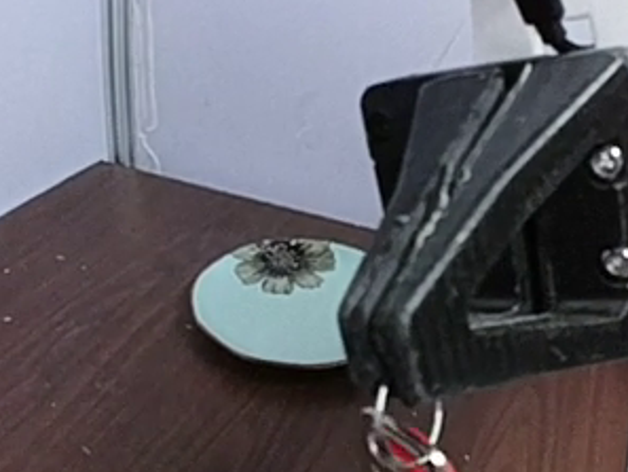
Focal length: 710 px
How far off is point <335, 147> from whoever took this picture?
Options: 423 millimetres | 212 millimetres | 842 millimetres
842 millimetres
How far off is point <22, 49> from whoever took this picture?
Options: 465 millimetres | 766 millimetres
766 millimetres
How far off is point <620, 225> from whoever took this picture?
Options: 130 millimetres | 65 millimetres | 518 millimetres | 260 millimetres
130 millimetres
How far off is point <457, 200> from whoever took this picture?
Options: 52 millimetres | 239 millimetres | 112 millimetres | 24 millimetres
112 millimetres
